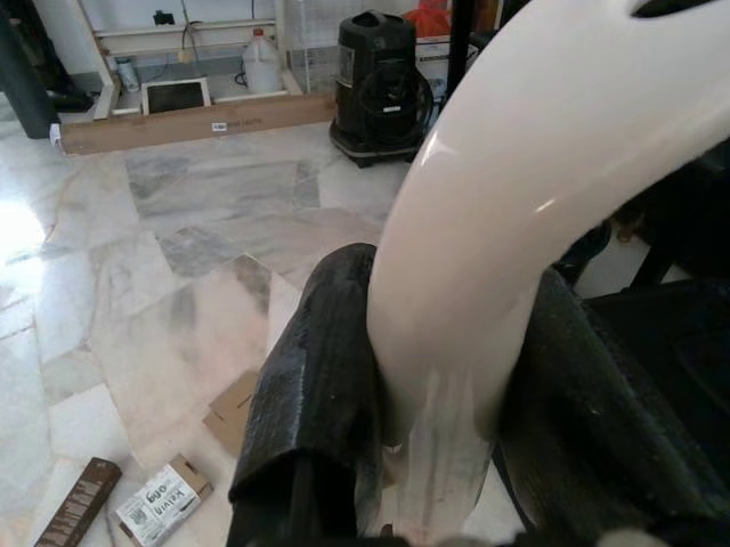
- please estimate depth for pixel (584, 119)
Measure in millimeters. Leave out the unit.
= 62
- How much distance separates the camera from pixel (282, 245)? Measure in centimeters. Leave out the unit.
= 120.5
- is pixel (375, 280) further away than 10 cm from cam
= Nope
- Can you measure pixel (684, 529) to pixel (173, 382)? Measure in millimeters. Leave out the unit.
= 953
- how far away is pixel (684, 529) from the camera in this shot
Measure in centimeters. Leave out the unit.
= 7.3
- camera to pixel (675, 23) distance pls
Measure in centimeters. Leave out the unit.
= 5.6
